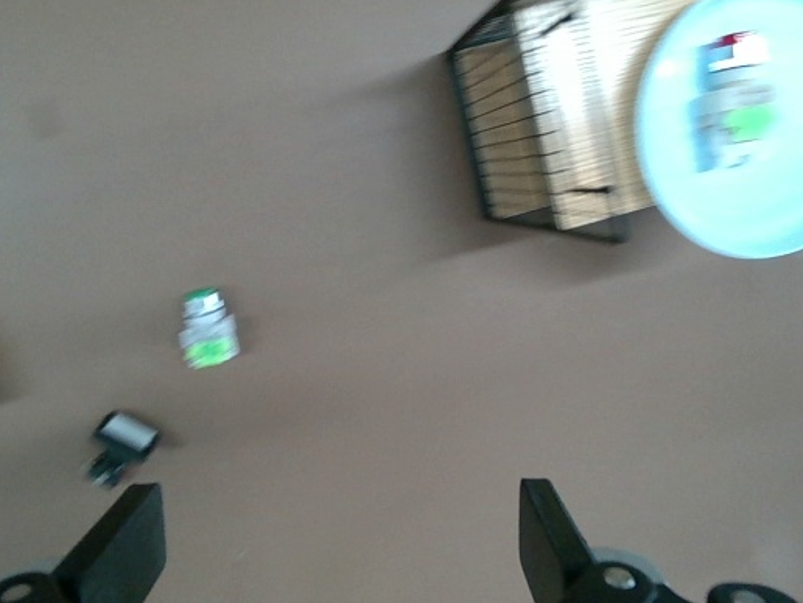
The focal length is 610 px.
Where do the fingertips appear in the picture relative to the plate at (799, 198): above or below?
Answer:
below
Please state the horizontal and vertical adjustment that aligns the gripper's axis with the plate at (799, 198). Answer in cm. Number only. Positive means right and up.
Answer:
+30.6, +8.7
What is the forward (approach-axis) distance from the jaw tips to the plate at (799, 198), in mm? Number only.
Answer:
270
